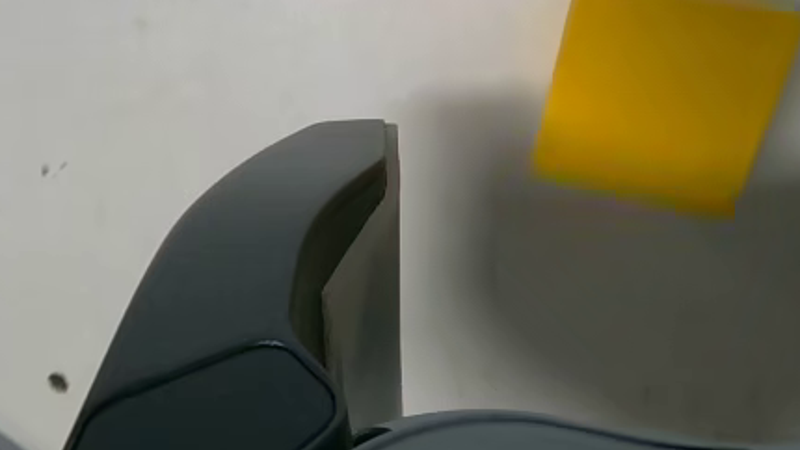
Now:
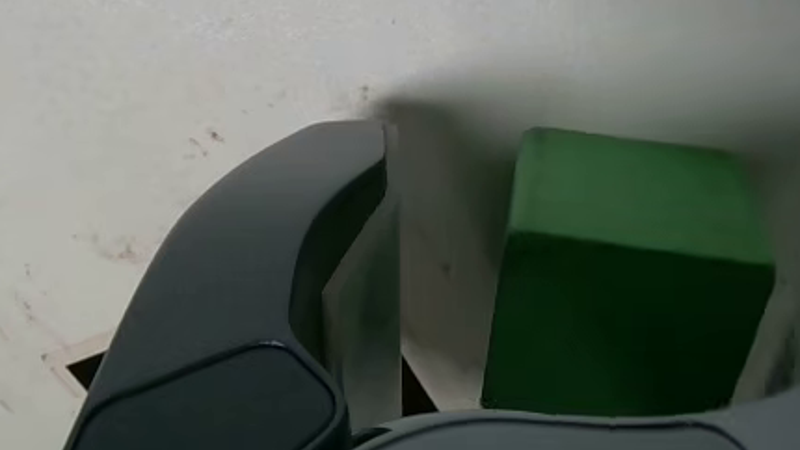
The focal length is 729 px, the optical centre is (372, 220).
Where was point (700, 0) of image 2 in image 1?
out of view
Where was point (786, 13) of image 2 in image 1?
out of view
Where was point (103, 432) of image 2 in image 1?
on the gripper
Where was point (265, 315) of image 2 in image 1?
on the gripper
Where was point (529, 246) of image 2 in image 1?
moved
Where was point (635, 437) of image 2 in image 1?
on the gripper
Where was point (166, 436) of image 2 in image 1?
on the gripper
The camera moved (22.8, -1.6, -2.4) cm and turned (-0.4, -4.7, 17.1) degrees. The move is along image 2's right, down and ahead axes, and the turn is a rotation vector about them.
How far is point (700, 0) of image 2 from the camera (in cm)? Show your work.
In image 1: out of view, so can't triangulate
Depth ~ 12.6 cm
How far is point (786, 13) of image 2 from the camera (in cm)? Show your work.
In image 1: out of view, so can't triangulate
Depth ~ 12.4 cm
